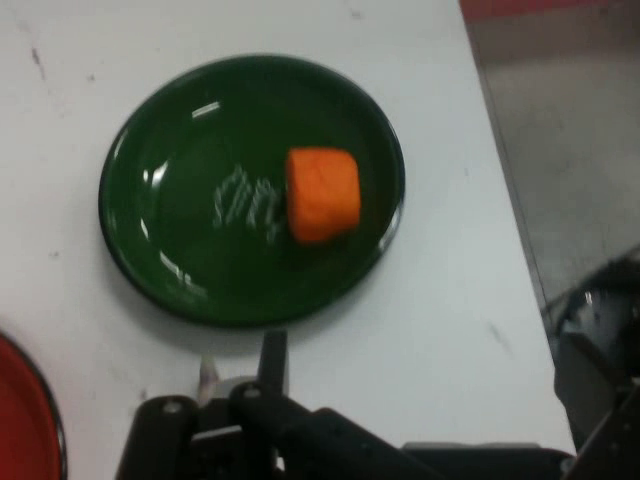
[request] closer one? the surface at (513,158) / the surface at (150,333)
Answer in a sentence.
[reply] The surface at (150,333) is closer.
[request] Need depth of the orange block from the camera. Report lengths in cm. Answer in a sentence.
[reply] The depth is 40 centimeters.
